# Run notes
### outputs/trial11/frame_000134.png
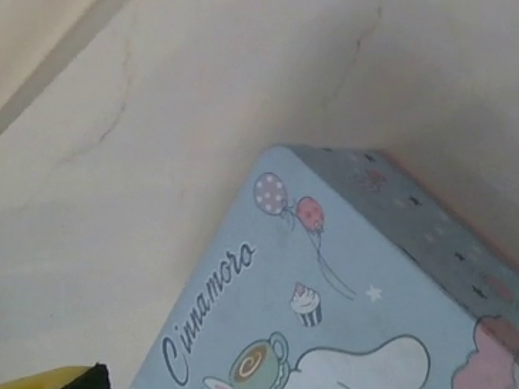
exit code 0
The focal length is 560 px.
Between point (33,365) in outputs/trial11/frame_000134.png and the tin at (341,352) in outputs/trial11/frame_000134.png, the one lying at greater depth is point (33,365) in outputs/trial11/frame_000134.png.
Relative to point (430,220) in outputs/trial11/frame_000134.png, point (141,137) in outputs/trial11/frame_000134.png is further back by 164 millimetres.
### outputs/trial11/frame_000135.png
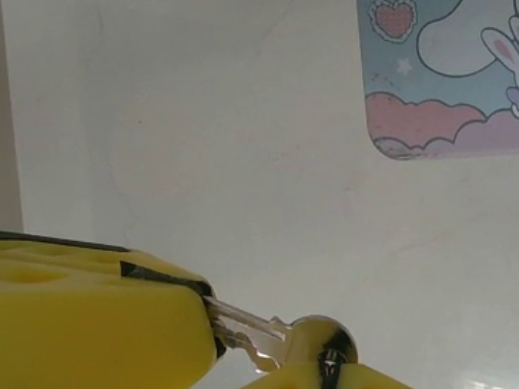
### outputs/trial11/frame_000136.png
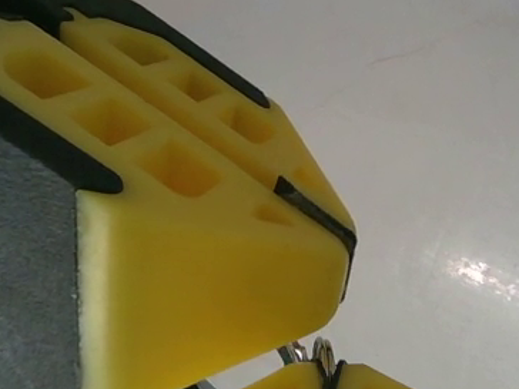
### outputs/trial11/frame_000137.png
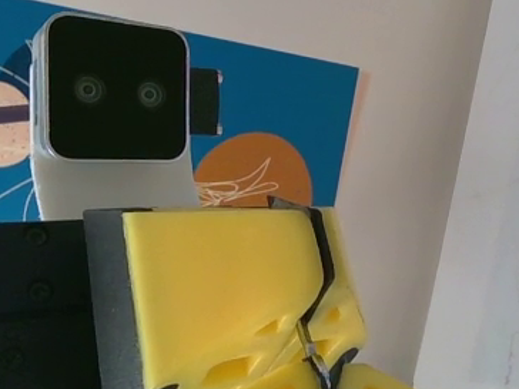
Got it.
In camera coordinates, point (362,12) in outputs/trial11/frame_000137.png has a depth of 725 millimetres.
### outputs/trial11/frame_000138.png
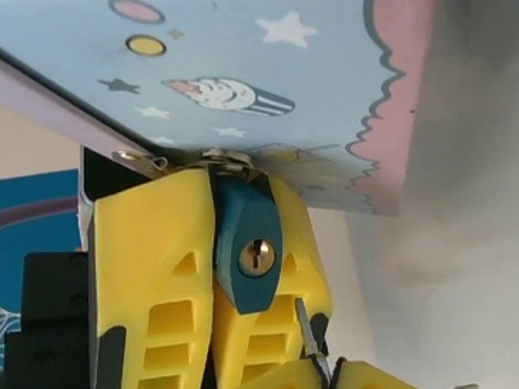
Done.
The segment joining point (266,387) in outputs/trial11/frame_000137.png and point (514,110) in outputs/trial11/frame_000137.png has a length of 559 millimetres.
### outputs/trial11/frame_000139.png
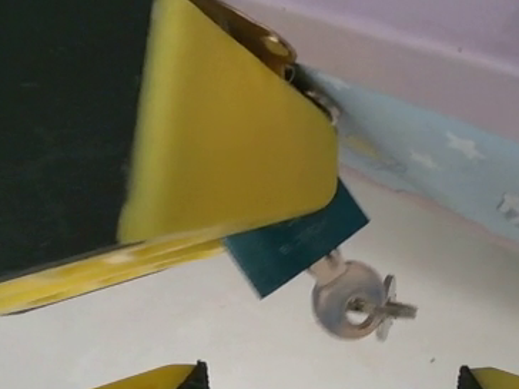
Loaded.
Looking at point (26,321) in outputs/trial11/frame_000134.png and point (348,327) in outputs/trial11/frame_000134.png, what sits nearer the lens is point (348,327) in outputs/trial11/frame_000134.png.
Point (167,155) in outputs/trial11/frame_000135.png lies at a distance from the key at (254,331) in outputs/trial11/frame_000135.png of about 323 millimetres.
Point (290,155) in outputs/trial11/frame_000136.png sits 97 millimetres from the camera.
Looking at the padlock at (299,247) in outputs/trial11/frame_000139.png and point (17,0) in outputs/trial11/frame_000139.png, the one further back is the padlock at (299,247) in outputs/trial11/frame_000139.png.
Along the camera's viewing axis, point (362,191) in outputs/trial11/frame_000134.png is 209 millimetres out.
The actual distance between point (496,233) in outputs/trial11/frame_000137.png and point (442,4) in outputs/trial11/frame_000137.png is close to 345 millimetres.
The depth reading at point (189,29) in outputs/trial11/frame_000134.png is 349 millimetres.
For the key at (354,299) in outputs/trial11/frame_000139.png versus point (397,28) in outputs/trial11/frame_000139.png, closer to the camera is point (397,28) in outputs/trial11/frame_000139.png.
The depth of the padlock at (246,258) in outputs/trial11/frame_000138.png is 121 millimetres.
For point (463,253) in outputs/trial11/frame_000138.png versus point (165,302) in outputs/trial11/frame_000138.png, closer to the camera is point (165,302) in outputs/trial11/frame_000138.png.
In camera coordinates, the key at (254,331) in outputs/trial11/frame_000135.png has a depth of 110 millimetres.
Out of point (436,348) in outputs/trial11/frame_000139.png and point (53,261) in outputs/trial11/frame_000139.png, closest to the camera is point (53,261) in outputs/trial11/frame_000139.png.
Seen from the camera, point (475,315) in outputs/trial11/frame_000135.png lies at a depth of 262 millimetres.
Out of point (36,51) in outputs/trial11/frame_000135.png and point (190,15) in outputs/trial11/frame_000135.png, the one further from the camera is point (36,51) in outputs/trial11/frame_000135.png.
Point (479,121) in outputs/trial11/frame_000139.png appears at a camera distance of 75 millimetres.
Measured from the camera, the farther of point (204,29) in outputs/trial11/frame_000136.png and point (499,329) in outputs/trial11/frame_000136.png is point (204,29) in outputs/trial11/frame_000136.png.
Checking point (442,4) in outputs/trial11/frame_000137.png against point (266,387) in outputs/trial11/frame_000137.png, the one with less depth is point (266,387) in outputs/trial11/frame_000137.png.
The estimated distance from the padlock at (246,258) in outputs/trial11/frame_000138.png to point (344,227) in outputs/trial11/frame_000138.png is 300 millimetres.
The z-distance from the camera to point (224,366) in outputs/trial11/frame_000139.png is 197 millimetres.
